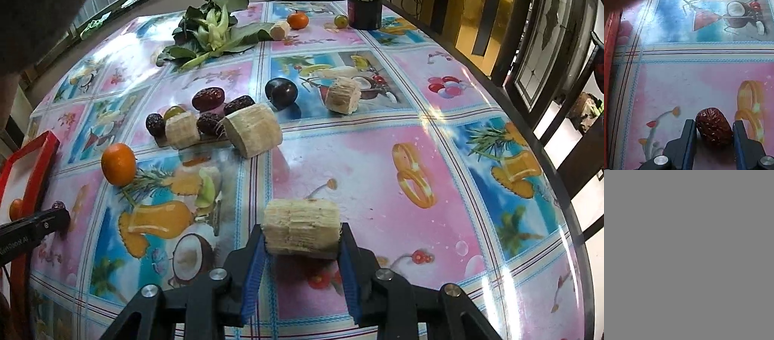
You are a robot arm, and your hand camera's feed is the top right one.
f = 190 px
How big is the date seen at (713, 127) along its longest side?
2.7 centimetres.

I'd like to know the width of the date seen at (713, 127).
1.9 centimetres.

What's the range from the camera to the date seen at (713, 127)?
10.7 centimetres.

